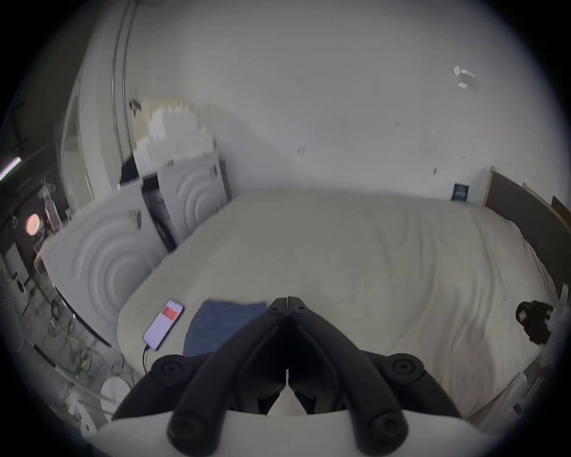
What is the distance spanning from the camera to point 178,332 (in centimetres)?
34.0

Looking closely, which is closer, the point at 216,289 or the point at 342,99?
the point at 216,289

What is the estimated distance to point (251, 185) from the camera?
129.6 centimetres

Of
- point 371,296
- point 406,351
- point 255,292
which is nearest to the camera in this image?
point 406,351

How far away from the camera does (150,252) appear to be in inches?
24.90

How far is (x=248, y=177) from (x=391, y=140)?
1.073 metres

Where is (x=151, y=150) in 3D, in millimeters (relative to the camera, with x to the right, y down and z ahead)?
(-666, -389, 609)

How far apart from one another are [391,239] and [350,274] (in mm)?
268

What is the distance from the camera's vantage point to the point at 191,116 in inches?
32.52

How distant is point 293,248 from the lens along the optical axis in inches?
23.71

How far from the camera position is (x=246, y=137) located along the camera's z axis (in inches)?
43.68

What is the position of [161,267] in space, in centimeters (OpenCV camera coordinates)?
(-51.6, 16.1, 57.0)

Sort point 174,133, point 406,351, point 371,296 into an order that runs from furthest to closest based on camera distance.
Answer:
point 174,133
point 371,296
point 406,351

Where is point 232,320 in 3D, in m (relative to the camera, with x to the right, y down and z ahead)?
(-0.129, 0.223, 0.364)

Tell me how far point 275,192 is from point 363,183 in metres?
0.615

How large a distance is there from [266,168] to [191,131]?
597mm

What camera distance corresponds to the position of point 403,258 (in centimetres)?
48.3

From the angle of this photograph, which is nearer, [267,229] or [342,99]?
[267,229]

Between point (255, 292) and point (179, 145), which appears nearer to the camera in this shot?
point (255, 292)

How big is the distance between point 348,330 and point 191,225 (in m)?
0.942

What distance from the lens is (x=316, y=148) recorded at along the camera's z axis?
103.4 cm

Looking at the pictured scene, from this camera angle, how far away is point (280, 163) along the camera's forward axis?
1.150m

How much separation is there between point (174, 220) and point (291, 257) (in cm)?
65.7
